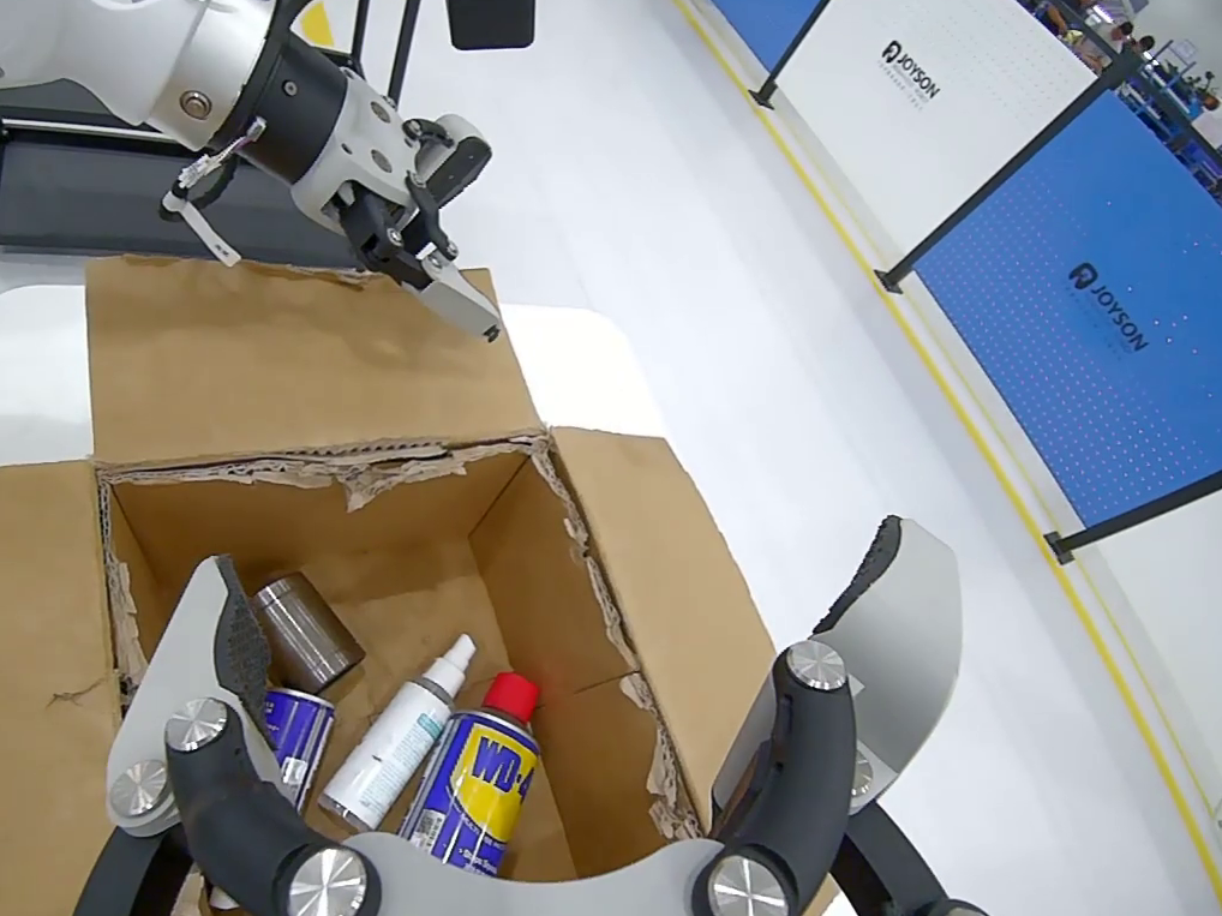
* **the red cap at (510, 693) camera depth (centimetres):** 38.9
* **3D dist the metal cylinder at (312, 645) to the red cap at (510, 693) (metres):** 0.128
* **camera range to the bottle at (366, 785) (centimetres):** 34.1
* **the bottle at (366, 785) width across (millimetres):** 37
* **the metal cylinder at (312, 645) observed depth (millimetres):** 355
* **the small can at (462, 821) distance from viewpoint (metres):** 0.327
